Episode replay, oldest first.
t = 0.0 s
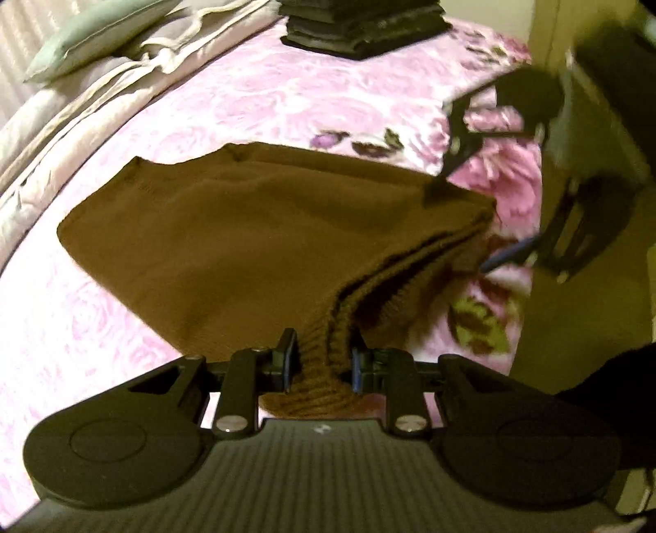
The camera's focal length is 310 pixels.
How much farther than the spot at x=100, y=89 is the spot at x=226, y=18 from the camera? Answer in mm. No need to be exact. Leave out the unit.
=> 161
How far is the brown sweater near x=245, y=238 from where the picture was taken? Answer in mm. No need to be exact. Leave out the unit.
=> 276
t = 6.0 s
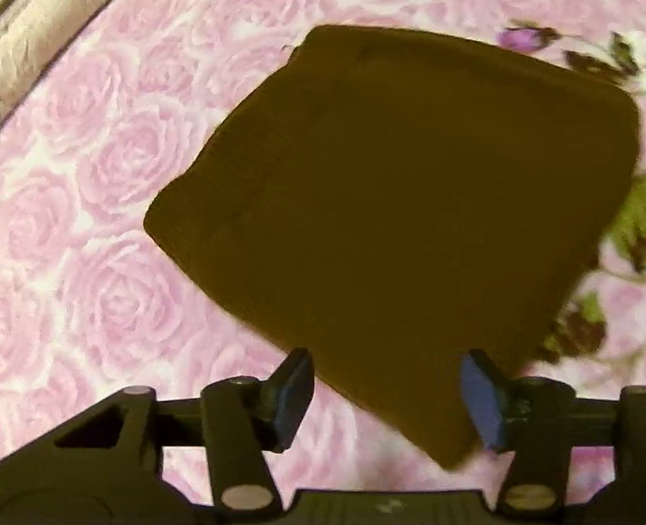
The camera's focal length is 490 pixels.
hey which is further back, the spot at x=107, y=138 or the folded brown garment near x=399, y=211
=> spot at x=107, y=138
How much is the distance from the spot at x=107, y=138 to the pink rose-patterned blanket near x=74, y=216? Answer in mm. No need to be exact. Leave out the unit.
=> 82
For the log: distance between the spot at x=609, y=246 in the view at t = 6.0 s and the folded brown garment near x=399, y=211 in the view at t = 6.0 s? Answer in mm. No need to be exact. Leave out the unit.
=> 139
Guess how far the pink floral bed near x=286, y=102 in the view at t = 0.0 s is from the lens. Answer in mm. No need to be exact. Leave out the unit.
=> 430
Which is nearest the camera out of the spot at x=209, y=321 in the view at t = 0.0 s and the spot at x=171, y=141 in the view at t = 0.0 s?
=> spot at x=209, y=321 in the view at t = 0.0 s
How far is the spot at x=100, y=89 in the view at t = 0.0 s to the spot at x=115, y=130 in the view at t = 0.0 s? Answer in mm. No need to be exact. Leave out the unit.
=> 111
